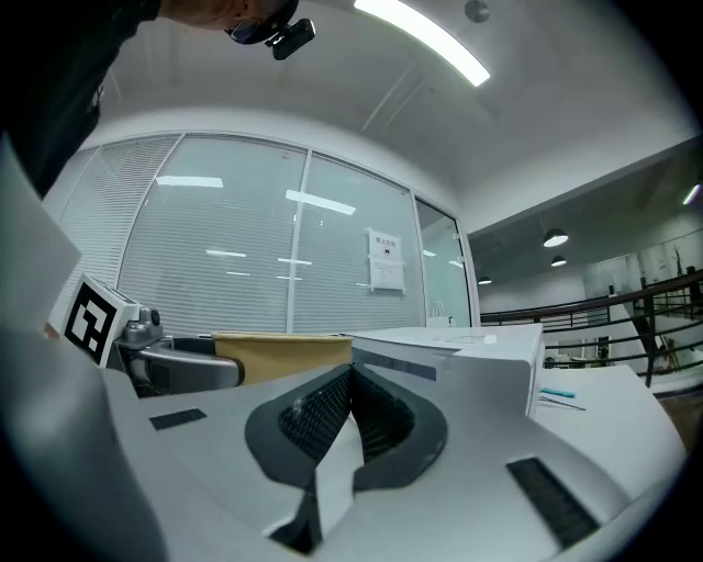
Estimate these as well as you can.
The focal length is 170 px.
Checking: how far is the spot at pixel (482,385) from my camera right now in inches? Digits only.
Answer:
4.8
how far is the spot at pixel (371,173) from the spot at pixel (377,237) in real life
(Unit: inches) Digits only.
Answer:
26.3
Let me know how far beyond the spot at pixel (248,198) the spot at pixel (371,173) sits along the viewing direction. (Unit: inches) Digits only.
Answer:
19.4
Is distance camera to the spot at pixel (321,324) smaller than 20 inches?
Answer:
no
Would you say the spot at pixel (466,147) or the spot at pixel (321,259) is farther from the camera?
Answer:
spot at pixel (466,147)
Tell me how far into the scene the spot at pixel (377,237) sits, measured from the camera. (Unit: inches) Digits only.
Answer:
48.5
